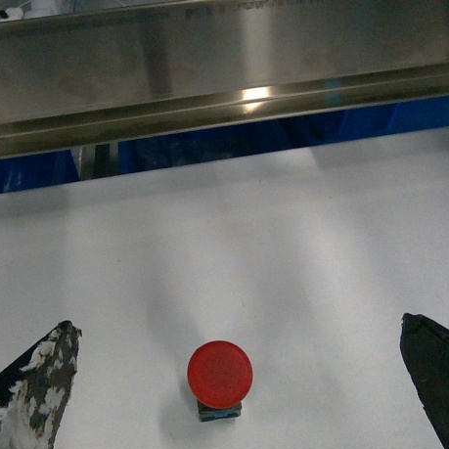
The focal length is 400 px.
**Question:** Planning a pinch grasp on the red button: how wide is it (cm)? Roughly is fine.
**Answer:** 4 cm

**Question:** From this vantage point, how far off is the red button (cm)? Roughly is fine.
**Answer:** 23 cm

